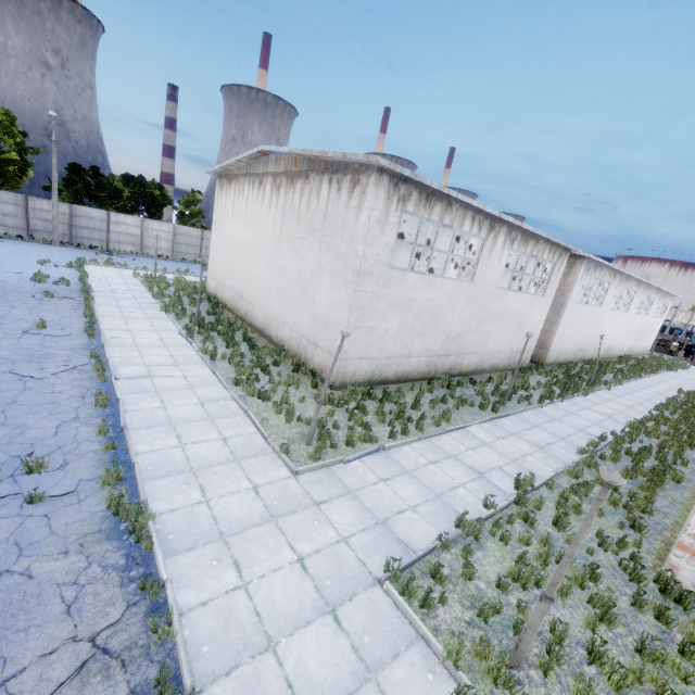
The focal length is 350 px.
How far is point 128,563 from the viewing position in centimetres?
544

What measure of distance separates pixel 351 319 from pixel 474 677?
32.0 feet

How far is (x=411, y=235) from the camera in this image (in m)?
31.2

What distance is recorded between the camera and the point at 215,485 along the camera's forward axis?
24.2 feet

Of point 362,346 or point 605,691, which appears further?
point 362,346

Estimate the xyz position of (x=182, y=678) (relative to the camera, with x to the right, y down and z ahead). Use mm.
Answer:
(-1975, 3970, 4172)

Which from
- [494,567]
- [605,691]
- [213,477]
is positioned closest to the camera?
[605,691]

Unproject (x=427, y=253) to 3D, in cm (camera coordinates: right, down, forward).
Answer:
(684, -805, 2978)

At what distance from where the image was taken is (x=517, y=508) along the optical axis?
8.41 m

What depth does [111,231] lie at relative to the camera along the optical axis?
34.2 m

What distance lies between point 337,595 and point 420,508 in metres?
3.06

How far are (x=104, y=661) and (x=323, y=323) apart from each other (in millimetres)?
10897

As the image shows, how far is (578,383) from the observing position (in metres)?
22.1

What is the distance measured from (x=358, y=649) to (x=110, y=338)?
1379cm

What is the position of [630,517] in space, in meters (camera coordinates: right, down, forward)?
(7.53, 4.52, 9.25)

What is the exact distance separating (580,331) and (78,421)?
31.6 meters

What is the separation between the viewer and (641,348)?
42.2 metres

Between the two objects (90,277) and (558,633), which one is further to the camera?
(90,277)

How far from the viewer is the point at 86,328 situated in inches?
536

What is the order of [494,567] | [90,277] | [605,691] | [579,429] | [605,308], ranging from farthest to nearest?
[605,308], [90,277], [579,429], [494,567], [605,691]

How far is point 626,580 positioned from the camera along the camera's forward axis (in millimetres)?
7277

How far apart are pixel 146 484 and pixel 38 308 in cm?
1321

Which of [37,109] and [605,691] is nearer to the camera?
[605,691]
